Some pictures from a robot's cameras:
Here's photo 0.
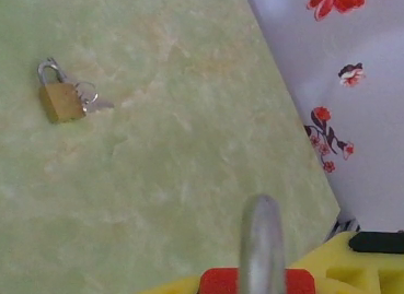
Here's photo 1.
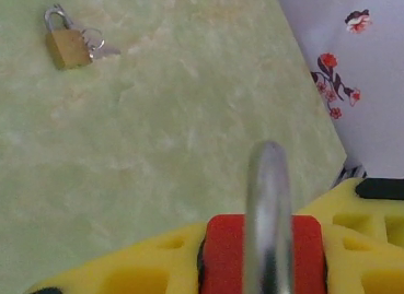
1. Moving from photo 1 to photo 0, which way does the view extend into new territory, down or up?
up
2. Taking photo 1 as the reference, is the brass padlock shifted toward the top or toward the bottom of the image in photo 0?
toward the bottom
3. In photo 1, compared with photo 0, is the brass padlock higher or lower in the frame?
higher
